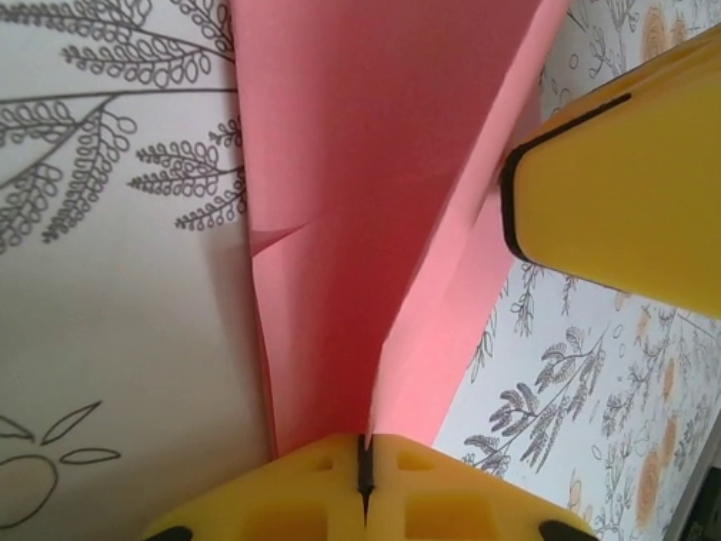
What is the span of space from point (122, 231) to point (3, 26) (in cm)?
2.5

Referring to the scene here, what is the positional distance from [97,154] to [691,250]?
69 mm

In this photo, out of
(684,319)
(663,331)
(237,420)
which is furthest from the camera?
(684,319)

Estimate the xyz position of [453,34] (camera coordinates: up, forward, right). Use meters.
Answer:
(0.039, 0.090, 0.015)

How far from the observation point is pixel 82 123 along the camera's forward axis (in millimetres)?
62

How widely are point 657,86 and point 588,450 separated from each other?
167 mm

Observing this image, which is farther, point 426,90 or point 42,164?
point 426,90

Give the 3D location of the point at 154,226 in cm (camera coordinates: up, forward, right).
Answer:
(0.6, 7.0, -2.6)

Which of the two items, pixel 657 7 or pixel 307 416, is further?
pixel 657 7

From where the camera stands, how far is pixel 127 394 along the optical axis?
2.75 inches

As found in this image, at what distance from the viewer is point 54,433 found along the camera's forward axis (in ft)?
0.208

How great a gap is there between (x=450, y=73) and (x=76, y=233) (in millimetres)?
62

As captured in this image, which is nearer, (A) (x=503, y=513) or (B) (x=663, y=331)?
(A) (x=503, y=513)

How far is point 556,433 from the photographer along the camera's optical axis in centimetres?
17.9

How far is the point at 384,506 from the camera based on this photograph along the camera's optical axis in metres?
0.067

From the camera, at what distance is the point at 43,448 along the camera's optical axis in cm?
6.3

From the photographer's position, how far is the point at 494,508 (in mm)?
68

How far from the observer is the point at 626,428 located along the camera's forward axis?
23.9cm

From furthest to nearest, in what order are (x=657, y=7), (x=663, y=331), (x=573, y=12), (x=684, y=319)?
(x=684, y=319)
(x=663, y=331)
(x=657, y=7)
(x=573, y=12)

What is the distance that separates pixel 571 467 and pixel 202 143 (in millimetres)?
173

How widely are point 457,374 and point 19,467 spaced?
0.289ft

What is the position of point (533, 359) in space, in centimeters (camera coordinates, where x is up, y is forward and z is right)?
(-2.5, 16.1, 5.0)

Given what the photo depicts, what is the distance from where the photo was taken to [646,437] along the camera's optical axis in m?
0.266
